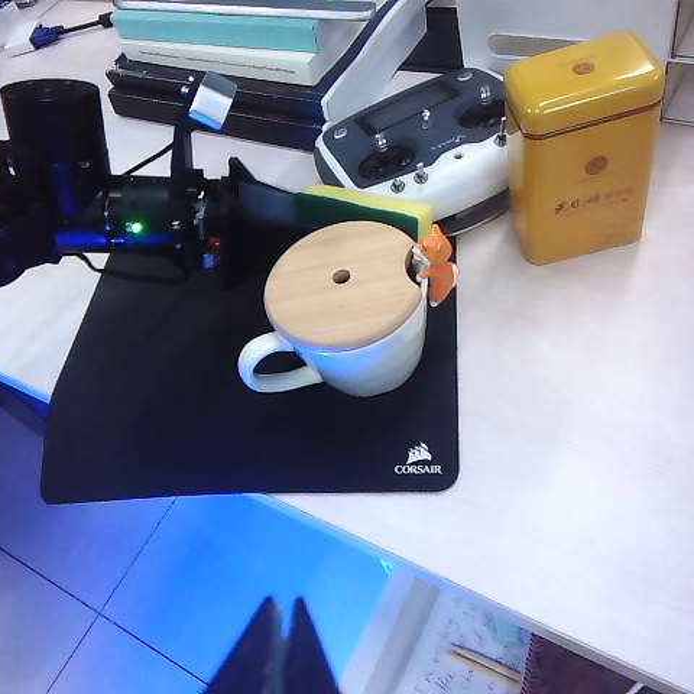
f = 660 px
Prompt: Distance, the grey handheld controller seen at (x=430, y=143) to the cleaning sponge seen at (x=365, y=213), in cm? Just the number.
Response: 9.6

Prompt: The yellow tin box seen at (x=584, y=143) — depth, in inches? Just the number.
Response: 16.0

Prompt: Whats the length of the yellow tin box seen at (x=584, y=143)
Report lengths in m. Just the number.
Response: 0.143

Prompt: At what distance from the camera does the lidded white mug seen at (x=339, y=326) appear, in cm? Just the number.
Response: 39.1

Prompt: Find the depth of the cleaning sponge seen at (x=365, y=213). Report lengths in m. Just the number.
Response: 0.459

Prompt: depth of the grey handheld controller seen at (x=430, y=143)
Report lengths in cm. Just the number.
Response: 51.0

